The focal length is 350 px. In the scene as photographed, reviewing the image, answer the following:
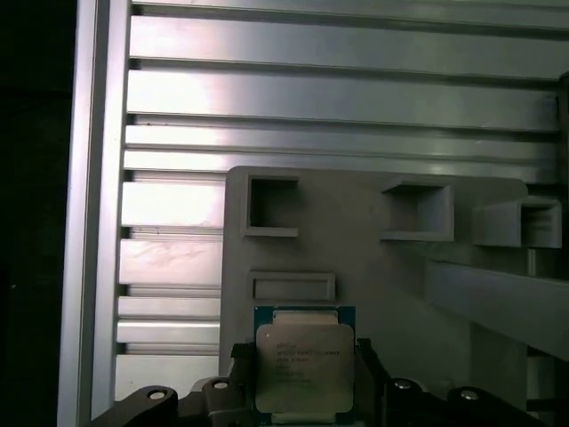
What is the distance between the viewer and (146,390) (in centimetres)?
10.7

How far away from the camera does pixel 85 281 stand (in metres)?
0.242

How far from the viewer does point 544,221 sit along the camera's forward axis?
0.722ft

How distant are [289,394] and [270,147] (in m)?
0.163

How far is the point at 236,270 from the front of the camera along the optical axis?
0.791ft

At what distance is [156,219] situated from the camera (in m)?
0.247

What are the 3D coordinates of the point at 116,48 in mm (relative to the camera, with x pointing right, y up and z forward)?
(-119, 120, 249)

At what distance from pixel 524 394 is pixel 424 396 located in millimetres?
203

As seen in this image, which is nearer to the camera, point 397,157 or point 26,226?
point 397,157

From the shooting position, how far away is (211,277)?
247mm

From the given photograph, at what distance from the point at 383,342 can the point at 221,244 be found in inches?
5.21

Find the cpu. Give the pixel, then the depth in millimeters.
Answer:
(304, 355), 150 millimeters

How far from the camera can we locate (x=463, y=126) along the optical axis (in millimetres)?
261

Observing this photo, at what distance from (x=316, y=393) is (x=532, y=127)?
0.830 feet

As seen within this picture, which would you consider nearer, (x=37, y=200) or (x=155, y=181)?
(x=155, y=181)

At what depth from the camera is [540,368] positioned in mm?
257

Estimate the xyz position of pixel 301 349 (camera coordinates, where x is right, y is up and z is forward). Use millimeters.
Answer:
(8, -56, 151)
